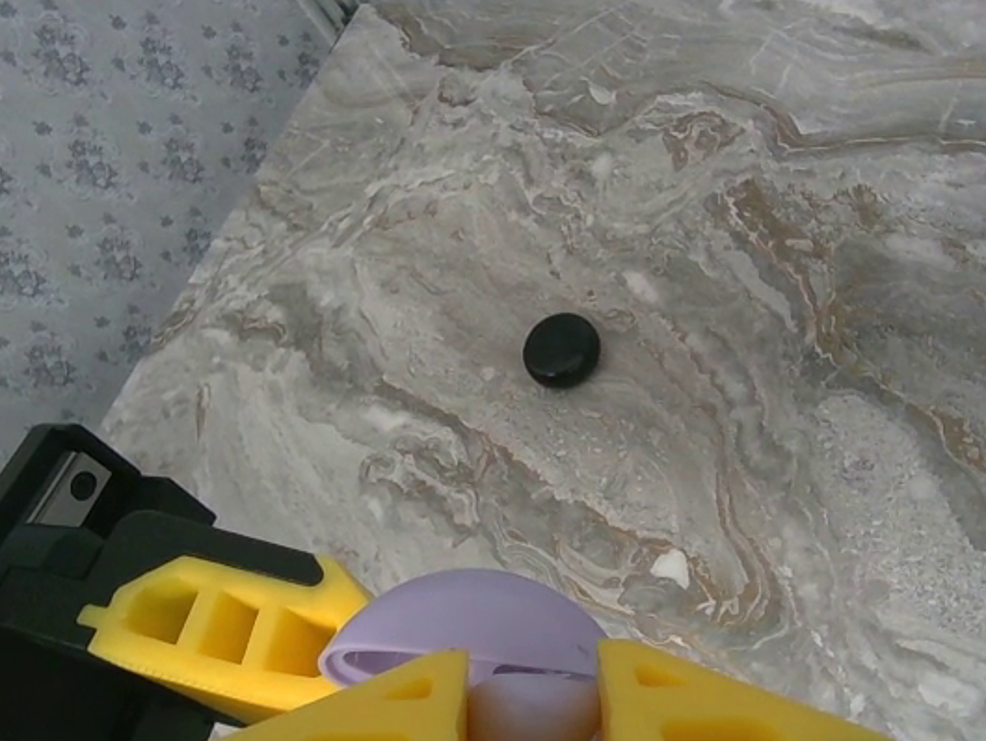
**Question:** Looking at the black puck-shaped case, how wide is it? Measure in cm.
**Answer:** 4.8

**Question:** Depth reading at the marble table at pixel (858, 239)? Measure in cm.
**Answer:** 41.4

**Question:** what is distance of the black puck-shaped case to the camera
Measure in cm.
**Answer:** 44.5

